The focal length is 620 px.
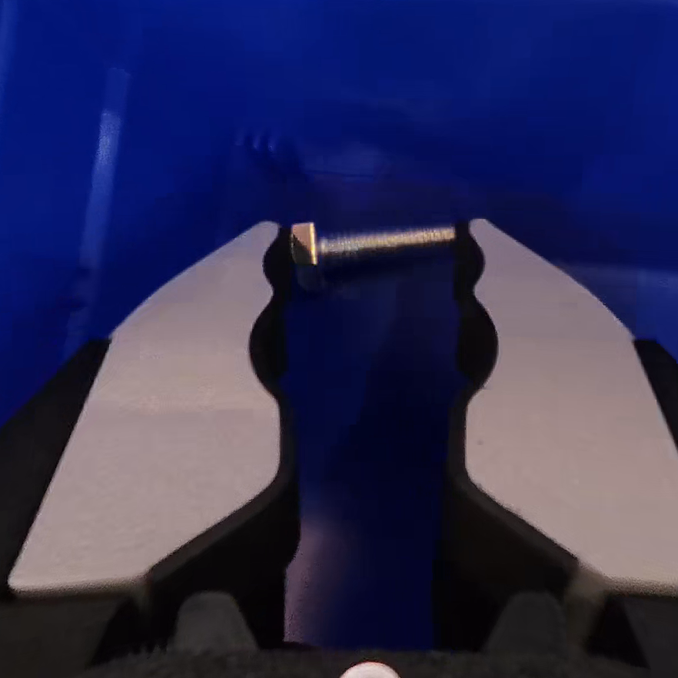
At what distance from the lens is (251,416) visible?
82 millimetres

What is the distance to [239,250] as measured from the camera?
11.5cm

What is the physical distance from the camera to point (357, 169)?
150mm

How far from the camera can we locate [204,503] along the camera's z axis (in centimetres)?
7.2

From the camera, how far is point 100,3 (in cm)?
9.5

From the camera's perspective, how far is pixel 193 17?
9.6 centimetres

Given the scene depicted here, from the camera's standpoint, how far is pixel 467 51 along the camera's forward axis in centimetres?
9.4

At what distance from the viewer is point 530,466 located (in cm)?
7.4
